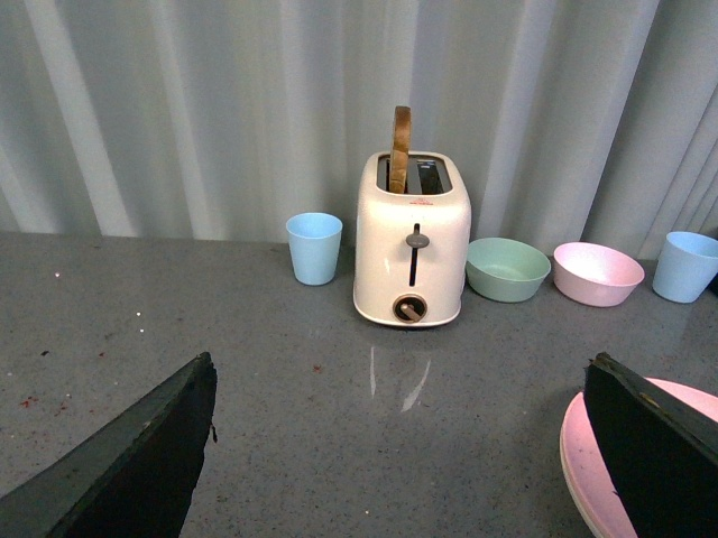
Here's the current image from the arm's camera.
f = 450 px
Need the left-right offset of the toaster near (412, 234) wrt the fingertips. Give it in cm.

4.8 centimetres right

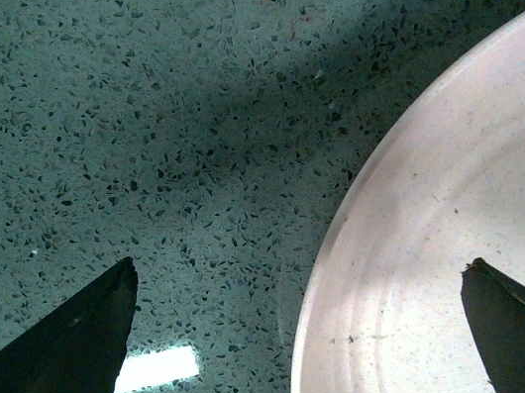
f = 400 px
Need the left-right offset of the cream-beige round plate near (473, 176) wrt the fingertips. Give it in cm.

5.8 centimetres right

